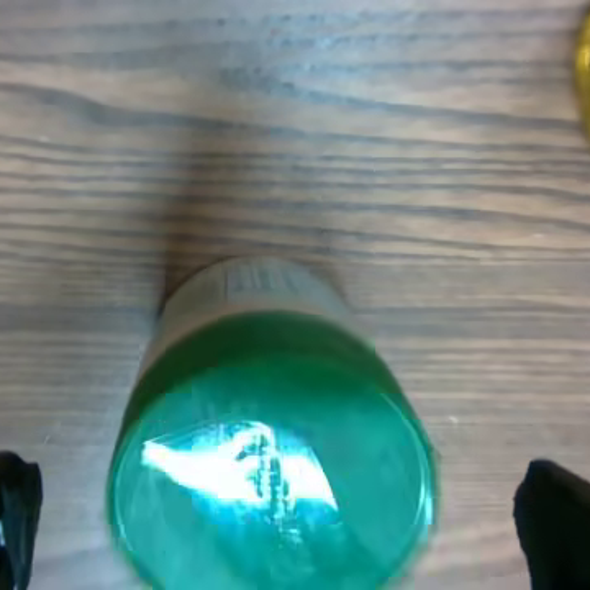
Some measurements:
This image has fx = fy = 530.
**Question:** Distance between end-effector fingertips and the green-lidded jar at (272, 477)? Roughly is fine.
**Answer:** 6 mm

